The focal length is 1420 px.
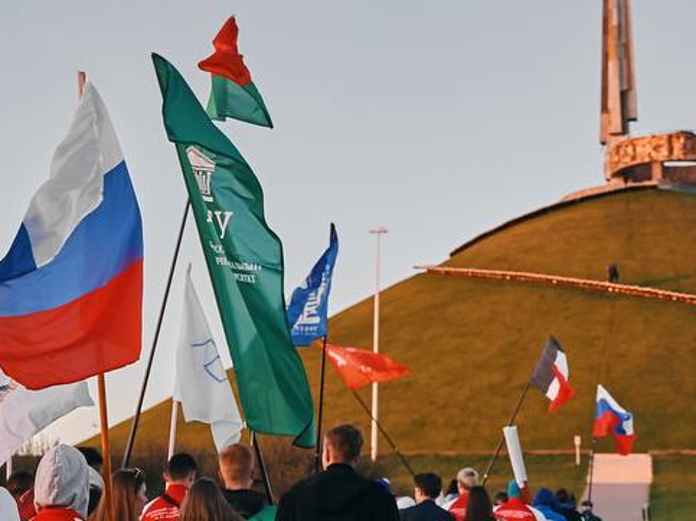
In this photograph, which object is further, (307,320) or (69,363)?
(307,320)

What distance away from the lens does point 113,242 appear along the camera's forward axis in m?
9.92

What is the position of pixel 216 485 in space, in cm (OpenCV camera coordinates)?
(-74, 127, 796)

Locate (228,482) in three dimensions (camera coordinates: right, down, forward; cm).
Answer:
(-79, 147, 934)

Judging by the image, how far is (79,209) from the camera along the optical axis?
1000 centimetres

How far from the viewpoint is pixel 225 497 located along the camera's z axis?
27.3 feet

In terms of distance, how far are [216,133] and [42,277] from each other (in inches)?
70.9

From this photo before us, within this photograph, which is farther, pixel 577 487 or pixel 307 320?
pixel 577 487

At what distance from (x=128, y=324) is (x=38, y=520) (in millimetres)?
2904

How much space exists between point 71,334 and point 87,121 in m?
1.64

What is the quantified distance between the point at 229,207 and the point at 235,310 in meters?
0.84

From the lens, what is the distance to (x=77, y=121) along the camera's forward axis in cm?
1024

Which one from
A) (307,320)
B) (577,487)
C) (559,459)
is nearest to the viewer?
(307,320)

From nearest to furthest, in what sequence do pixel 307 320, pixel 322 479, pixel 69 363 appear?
pixel 322 479, pixel 69 363, pixel 307 320

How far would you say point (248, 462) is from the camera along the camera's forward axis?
911 centimetres

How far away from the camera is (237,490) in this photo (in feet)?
30.5

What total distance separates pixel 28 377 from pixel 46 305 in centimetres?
54

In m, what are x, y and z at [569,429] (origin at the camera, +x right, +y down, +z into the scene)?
(11.73, 8.97, 74.97)

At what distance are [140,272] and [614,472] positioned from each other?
49.6 m

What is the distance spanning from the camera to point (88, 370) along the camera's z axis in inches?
374

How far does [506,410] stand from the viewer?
79836 millimetres

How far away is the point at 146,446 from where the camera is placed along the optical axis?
50.6 m

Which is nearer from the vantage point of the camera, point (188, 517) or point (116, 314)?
point (188, 517)
